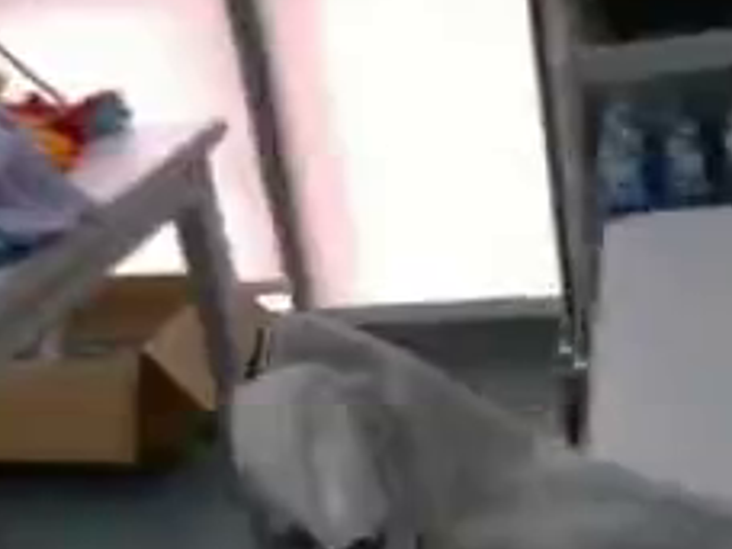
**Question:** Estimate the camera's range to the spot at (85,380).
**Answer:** about 1.9 metres

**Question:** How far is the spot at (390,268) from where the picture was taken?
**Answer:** about 2.3 metres

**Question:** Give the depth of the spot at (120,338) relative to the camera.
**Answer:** about 2.2 metres

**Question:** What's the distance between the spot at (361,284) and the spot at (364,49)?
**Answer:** about 0.5 metres

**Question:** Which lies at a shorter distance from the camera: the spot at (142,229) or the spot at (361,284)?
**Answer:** the spot at (142,229)

